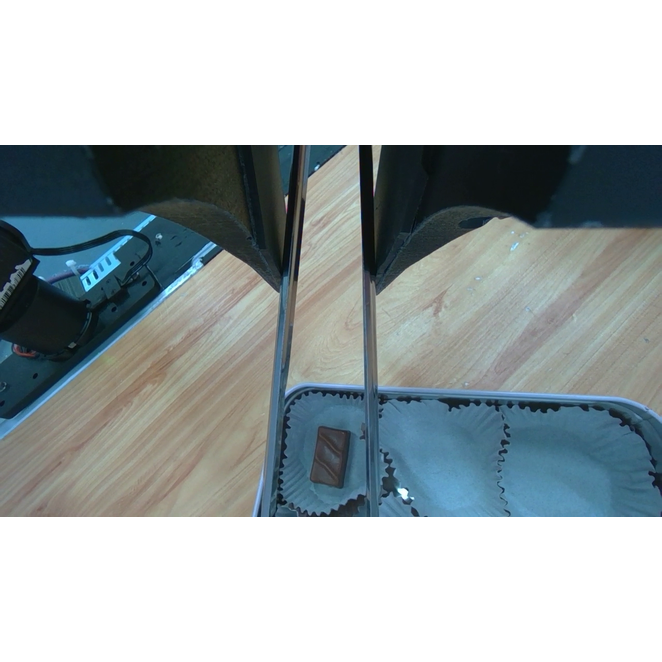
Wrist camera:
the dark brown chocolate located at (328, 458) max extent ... 3 cm
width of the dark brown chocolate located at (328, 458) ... 2 cm
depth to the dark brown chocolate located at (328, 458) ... 20 cm
